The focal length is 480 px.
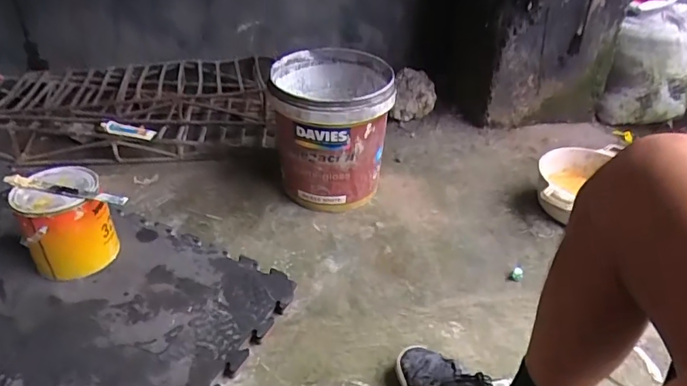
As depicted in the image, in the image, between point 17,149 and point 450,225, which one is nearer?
point 450,225

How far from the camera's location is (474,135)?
1583 millimetres

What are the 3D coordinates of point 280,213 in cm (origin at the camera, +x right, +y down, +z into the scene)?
(-15.9, 5.2, 122.2)

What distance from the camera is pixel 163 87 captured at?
1665 millimetres

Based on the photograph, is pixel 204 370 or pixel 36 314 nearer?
pixel 204 370

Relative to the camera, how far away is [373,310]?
0.97 m

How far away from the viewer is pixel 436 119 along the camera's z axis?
1.65 metres

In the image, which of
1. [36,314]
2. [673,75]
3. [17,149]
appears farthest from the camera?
[673,75]

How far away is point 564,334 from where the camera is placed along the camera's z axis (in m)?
0.52

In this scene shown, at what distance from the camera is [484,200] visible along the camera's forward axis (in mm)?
1263

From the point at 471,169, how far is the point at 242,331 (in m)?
0.82

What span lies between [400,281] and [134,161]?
0.85m

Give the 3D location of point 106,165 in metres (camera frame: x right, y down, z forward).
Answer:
(-0.673, -0.078, 1.377)

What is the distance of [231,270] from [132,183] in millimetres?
492

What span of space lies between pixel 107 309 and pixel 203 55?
3.625 ft

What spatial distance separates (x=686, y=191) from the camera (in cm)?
40.7

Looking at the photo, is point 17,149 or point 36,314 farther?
point 17,149

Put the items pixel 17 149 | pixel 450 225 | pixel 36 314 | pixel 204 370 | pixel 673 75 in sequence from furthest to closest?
pixel 673 75
pixel 17 149
pixel 450 225
pixel 36 314
pixel 204 370

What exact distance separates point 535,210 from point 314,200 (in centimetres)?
57.1

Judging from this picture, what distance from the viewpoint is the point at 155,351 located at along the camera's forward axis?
843 millimetres

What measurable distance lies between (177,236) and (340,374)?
0.49m

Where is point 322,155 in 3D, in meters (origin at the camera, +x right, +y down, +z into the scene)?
(-0.047, -0.085, 1.106)

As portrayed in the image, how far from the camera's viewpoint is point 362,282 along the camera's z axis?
102.8cm
